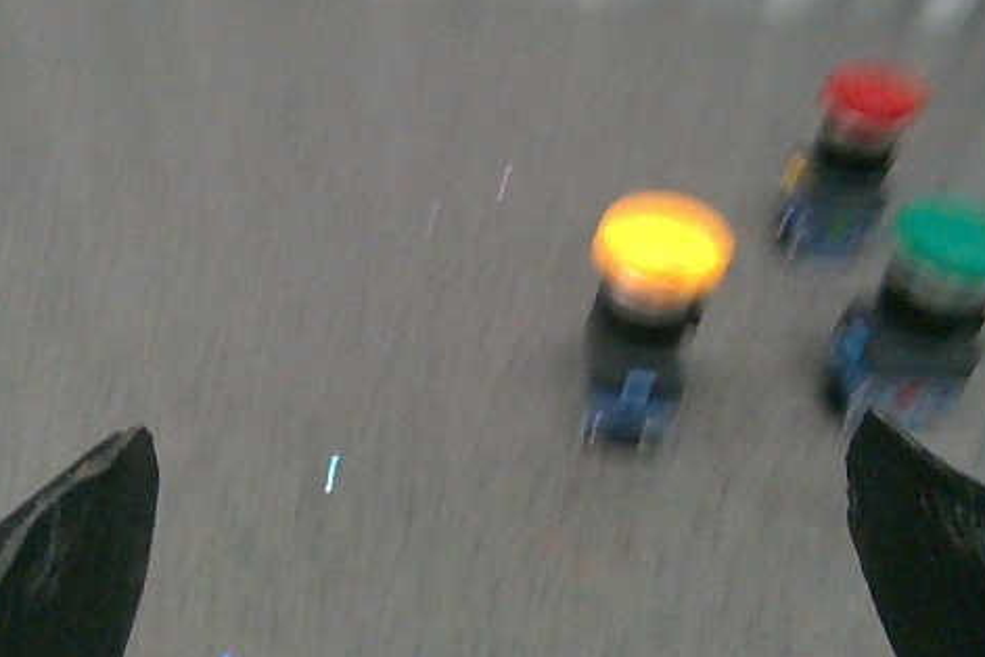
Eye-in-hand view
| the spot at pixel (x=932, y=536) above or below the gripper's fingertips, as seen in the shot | Below. |
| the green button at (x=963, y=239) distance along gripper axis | 13.9 cm. |
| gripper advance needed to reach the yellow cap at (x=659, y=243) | 13.2 cm. |
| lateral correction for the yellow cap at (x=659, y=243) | Right. |
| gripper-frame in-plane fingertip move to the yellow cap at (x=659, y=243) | Right by 6.2 cm / down by 4.2 cm. |
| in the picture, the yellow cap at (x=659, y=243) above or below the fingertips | Above. |
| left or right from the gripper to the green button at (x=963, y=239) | Right. |
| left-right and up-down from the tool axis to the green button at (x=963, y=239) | Right by 15.5 cm / down by 4.5 cm. |
